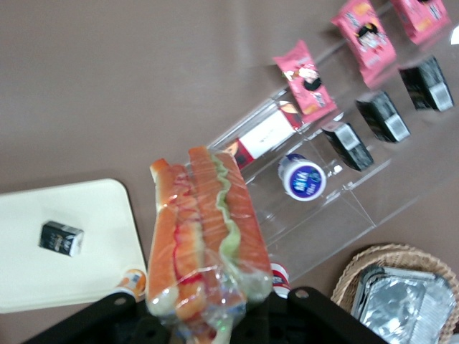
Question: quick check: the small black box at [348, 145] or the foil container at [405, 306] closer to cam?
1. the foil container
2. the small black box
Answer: 2

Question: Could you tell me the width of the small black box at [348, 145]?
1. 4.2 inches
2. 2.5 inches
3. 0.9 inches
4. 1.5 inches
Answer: 4

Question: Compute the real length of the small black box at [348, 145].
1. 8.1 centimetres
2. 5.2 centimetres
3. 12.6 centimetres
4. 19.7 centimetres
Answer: 1

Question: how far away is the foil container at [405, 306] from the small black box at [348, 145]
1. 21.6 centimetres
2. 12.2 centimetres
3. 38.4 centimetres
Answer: 3

